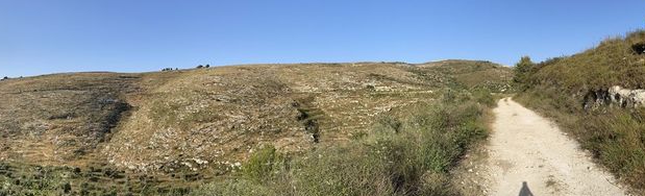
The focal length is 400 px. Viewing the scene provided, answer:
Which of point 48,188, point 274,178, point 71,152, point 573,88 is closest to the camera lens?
point 48,188

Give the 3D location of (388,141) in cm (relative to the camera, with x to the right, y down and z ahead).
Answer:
(185, 120, 1090)

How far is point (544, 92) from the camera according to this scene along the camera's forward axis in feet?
78.0

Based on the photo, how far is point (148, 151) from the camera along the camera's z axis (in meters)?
54.1

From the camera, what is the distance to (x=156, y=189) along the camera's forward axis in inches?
1614

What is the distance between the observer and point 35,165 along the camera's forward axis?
5047 centimetres

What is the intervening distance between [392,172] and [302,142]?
4023 cm

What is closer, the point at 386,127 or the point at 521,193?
the point at 521,193

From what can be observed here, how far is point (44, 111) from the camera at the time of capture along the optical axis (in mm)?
73530

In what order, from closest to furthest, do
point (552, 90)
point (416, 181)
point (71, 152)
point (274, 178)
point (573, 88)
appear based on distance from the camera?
point (274, 178) → point (416, 181) → point (573, 88) → point (552, 90) → point (71, 152)

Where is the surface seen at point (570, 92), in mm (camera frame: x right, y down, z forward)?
(12537, -280, 18930)

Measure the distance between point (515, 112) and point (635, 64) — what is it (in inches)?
252

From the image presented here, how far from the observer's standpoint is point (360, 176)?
6.85 meters

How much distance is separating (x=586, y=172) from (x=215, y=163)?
43.7 meters

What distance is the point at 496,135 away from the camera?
14.4 m

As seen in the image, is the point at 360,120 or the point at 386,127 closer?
the point at 386,127

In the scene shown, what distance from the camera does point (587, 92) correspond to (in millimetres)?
16500

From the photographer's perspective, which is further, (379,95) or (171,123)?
(379,95)

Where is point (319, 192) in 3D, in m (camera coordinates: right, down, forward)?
(-0.02, 1.37, 5.82)

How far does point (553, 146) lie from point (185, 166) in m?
43.7

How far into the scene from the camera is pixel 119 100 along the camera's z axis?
276ft

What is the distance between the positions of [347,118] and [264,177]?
51.0m

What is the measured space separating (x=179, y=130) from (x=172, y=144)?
14.1 feet
